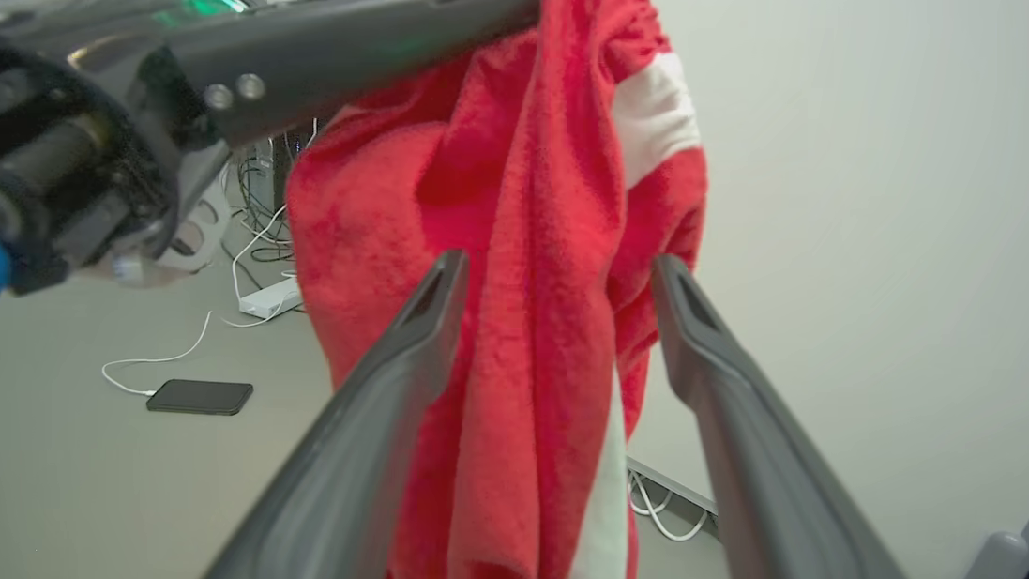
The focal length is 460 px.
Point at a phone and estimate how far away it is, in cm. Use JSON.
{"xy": [186, 394], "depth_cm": 86.1}
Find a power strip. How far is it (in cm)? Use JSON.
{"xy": [278, 298], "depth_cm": 118.9}
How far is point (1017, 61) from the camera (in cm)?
44.8
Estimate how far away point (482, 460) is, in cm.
10.0
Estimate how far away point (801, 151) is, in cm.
57.2
